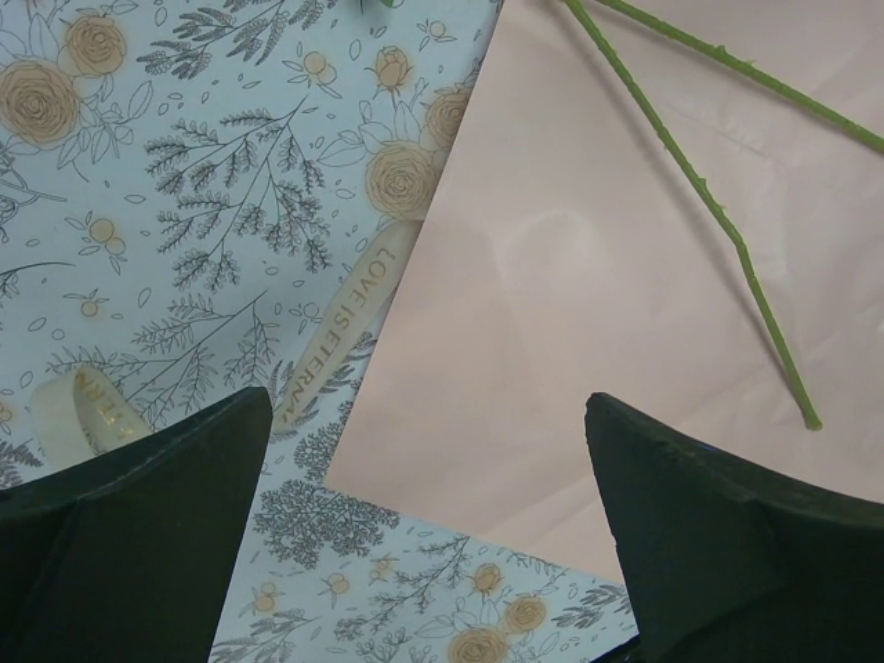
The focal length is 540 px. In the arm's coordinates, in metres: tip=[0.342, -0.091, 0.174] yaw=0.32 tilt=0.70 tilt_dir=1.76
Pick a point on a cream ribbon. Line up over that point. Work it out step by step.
Cream ribbon: at (84, 420)
Going straight down, the gripper lands at: (399, 317)
Error right in the picture ≈ -0.167 m
Error up in the picture ≈ -0.052 m
Picture right, in the arm's axes = (cos(yaw), sin(yaw)) = (cos(0.32), sin(0.32)) = (0.949, 0.315)
Picture up, in the arm's axes = (-sin(yaw), cos(yaw)) = (-0.315, 0.949)
Move = error right × picture right + error up × picture up = -0.167 × (0.949, 0.315) + (-0.052) × (-0.315, 0.949) = (-0.142, -0.102) m
Target = tip + move = (0.342, -0.091) + (-0.142, -0.102) = (0.200, -0.193) m
Distance to move = √((-0.142)² + (-0.102)²) = 0.175 m
Already lined up (within 0.02 m)? 0.175 ≥ 0.02, so no
